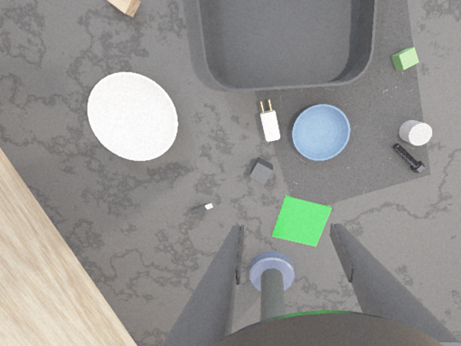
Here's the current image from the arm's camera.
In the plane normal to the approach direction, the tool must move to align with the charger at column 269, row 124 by 0.002 m to the left and 0.005 m up.
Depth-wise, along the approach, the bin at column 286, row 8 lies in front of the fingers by 0.276 m.
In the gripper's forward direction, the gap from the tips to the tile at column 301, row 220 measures 0.269 m.
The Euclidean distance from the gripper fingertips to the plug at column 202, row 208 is 0.330 m.
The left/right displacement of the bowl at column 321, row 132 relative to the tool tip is 0.085 m to the right.
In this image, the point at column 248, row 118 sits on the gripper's left.
